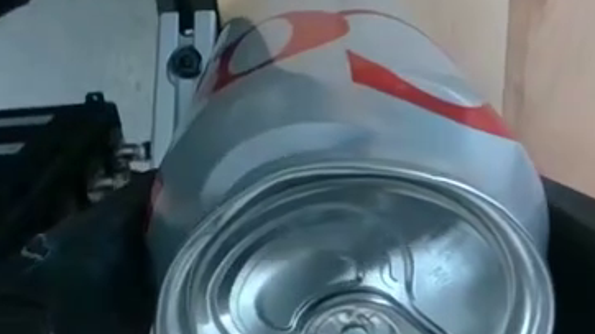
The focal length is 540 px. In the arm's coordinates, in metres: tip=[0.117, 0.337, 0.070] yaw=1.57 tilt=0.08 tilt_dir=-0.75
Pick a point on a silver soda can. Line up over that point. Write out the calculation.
Silver soda can: pixel (347, 255)
Spot straight below the gripper: (348, 198)
Error right in the picture ≈ -0.001 m
Error up in the picture ≈ 0.013 m, after correcting for the viewing angle (in raw pixels, the point is below the landing spot)
Picture right, in the arm's axes = (cos(yaw), sin(yaw)) = (cos(1.57), sin(1.57)) = (0.001, 1.000)
Picture up, in the arm's axes = (-sin(yaw), cos(yaw)) = (-1.000, 0.001)
Move = error right · picture right + error up · picture up = -0.001 · (0.001, 1.000) + 0.013 · (-1.000, 0.001) = (-0.013, -0.001) m
Goal = tip + move = (0.117, 0.337) + (-0.013, -0.001) = (0.104, 0.336) m
Distance to move = √((-0.013)² + (-0.001)²) = 0.013 m
Lined up before moving (within 0.02 m)? 0.013 < 0.02, so yes
